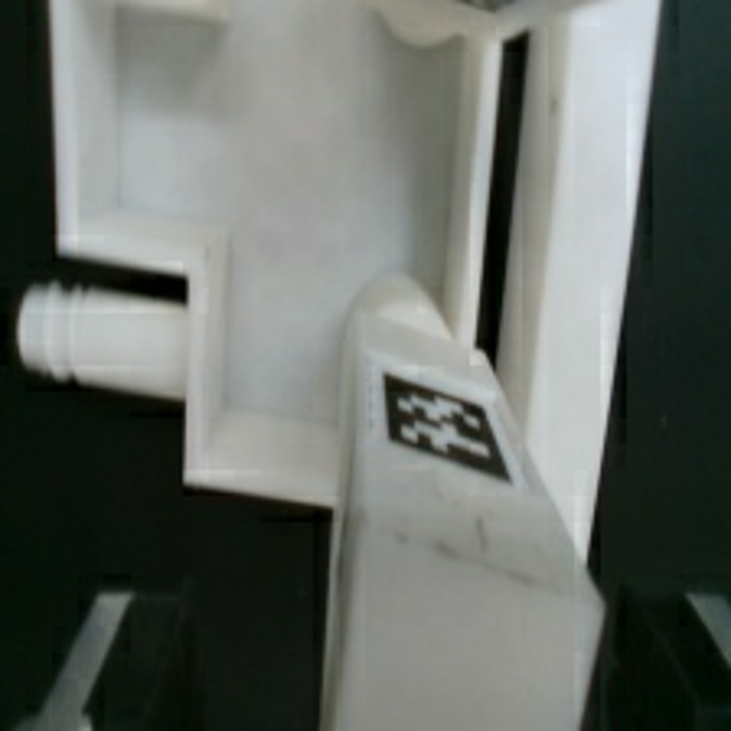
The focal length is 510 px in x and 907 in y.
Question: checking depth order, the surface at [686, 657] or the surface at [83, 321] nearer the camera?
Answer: That's the surface at [686, 657].

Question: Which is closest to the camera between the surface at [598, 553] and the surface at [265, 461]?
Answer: It's the surface at [265, 461].

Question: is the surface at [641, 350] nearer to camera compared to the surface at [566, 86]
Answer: no

